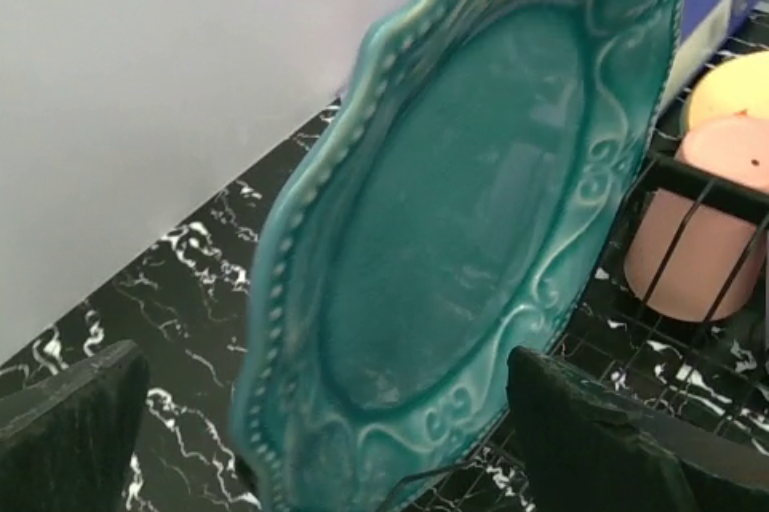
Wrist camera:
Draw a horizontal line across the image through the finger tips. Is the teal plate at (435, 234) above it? Yes.
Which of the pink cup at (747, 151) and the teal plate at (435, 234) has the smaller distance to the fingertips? It's the teal plate.
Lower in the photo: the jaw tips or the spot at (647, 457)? The spot at (647, 457) is lower in the photo.
